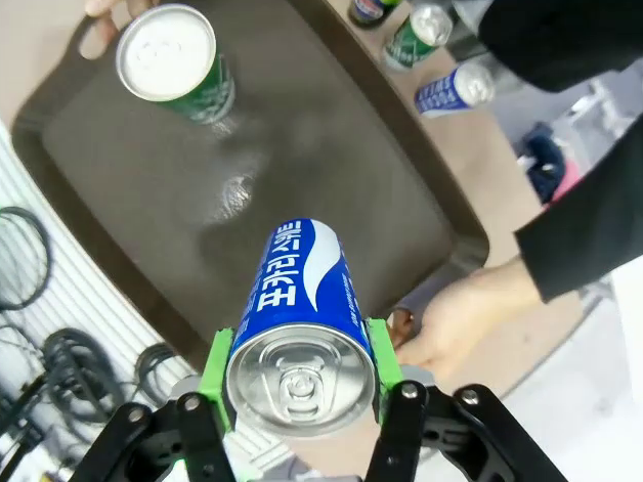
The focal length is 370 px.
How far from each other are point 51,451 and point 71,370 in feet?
0.926

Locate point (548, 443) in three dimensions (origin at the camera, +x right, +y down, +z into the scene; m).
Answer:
(1.012, 0.895, 1.257)

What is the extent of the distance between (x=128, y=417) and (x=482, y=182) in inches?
21.63

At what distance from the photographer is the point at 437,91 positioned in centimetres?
41.1

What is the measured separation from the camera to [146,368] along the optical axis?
0.666 metres

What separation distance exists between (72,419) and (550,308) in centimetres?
104.6

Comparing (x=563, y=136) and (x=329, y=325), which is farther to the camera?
(x=563, y=136)

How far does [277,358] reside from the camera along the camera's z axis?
0.115 m

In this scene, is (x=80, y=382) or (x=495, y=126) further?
(x=80, y=382)

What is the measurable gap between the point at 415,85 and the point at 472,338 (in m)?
0.361

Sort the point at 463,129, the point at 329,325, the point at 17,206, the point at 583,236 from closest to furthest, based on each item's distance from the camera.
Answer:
the point at 329,325, the point at 583,236, the point at 463,129, the point at 17,206

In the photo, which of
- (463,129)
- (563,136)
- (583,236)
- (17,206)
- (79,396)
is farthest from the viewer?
(563,136)

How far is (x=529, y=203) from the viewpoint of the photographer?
545 millimetres

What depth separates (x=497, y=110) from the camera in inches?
52.56

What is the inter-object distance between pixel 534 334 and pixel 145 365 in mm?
760

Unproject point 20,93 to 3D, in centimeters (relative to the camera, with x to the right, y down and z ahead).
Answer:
(-47.2, -23.6, 41.2)

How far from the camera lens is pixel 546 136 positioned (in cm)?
130.8

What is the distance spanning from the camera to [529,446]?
0.253ft

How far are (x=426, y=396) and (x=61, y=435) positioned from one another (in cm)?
100.7

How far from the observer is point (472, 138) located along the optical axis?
51.3 cm

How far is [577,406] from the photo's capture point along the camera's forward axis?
1.290m

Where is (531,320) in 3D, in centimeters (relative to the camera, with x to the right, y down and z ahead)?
(38.3, 14.3, 59.2)

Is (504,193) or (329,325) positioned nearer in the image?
(329,325)
